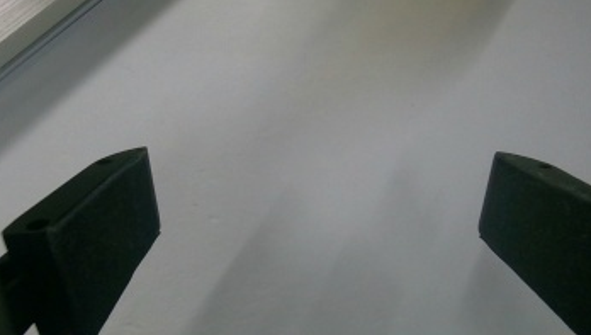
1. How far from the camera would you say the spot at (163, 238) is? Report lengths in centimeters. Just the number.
13.9
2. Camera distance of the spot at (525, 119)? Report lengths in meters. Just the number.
0.152
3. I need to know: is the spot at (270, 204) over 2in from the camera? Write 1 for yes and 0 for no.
1
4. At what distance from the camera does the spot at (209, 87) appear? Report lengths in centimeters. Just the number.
17.5
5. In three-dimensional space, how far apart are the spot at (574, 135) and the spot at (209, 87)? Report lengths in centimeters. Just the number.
15.7
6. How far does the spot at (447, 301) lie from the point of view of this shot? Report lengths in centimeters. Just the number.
12.0
